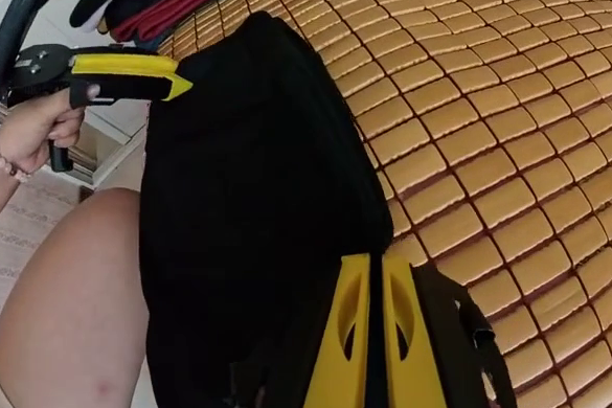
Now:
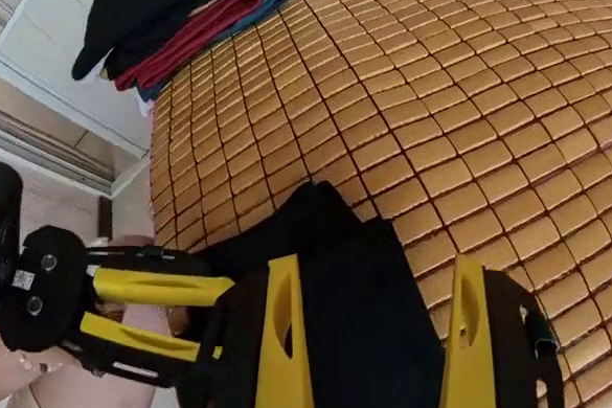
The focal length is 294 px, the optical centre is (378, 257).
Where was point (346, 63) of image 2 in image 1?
[376, 4]
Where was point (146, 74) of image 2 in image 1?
[148, 23]
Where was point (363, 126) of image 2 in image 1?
[399, 53]
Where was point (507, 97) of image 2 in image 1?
[540, 38]
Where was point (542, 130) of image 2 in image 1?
[576, 67]
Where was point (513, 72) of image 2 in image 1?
[541, 19]
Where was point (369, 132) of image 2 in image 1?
[407, 58]
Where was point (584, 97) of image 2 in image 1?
[607, 46]
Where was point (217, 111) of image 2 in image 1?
hidden
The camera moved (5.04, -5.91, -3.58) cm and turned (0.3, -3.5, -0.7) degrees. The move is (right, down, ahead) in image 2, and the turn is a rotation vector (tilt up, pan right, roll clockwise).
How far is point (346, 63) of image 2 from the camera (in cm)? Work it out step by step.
In image 1: (376, 4)
Lens distortion: too large to triangulate
Depth by eye ≈ 29.1 cm
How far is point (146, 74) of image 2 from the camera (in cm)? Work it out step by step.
In image 1: (148, 23)
Lens distortion: too large to triangulate
Depth by eye ≈ 33.2 cm
